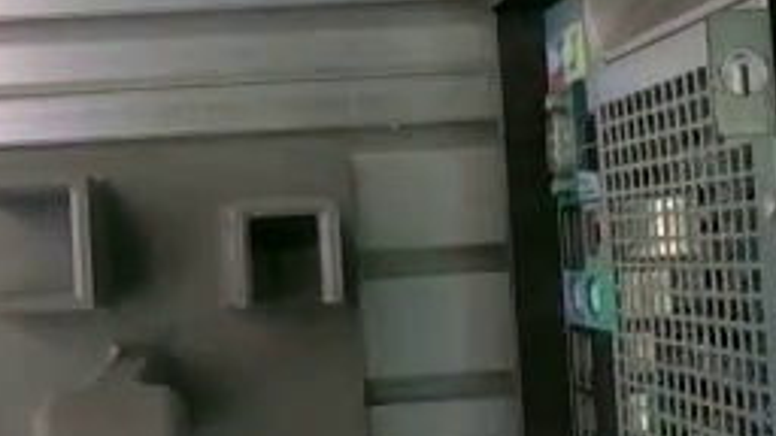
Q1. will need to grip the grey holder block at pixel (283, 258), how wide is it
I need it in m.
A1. 0.033

